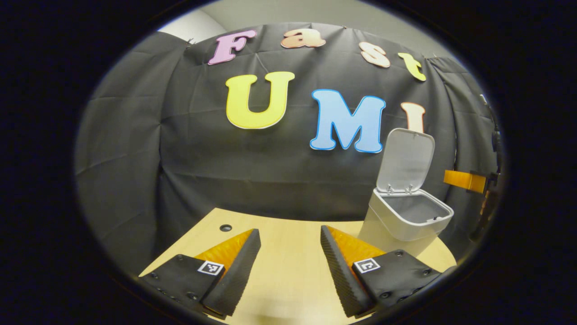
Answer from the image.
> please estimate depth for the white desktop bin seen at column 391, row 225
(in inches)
9.2
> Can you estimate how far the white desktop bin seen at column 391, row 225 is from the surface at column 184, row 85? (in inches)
46.1
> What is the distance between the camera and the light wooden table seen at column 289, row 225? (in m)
0.625
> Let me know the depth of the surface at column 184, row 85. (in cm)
57.3
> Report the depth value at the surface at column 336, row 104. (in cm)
58.6
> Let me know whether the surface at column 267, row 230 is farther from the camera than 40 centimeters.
Yes
